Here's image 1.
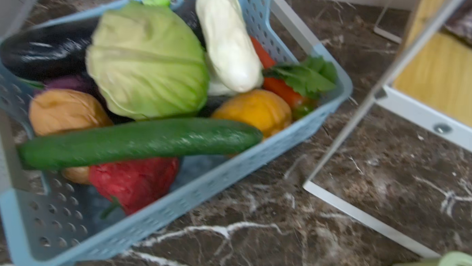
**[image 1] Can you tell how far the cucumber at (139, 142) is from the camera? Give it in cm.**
17.6

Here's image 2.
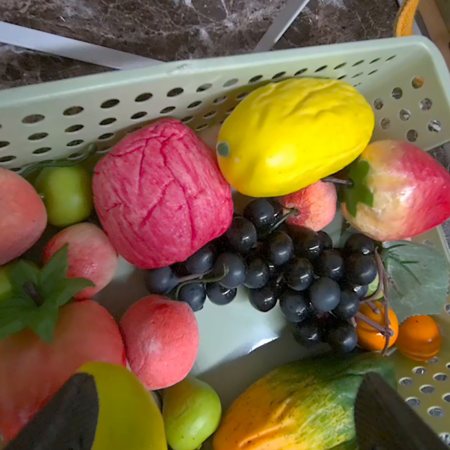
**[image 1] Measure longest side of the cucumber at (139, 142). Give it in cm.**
19.6

